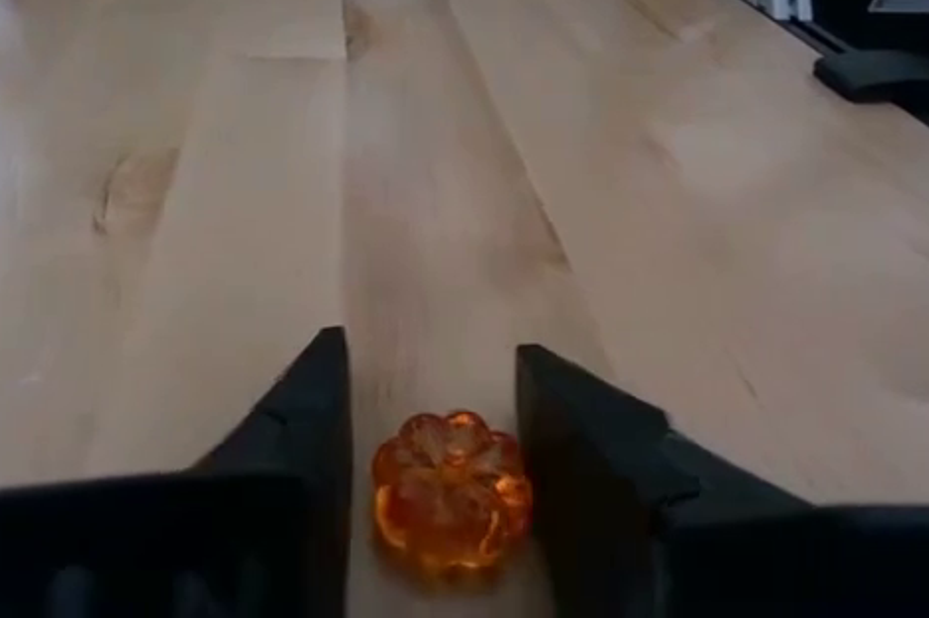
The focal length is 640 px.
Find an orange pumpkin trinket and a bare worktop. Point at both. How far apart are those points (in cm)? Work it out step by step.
Orange pumpkin trinket: pixel (454, 492), depth ≈ 9.4 cm
Bare worktop: pixel (434, 141), depth ≈ 18.3 cm
Difference in the image plane ≈ 6.9 cm
Depth difference = 18.3 - 9.4 = 8.9 cm
Total distance = sqrt(difference in the image plane^2 + depth difference^2) = sqrt(6.9^2 + 8.9^2) = 11.3 cm
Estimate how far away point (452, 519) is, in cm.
9.1
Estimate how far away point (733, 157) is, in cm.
19.1
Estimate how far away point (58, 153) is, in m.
0.165
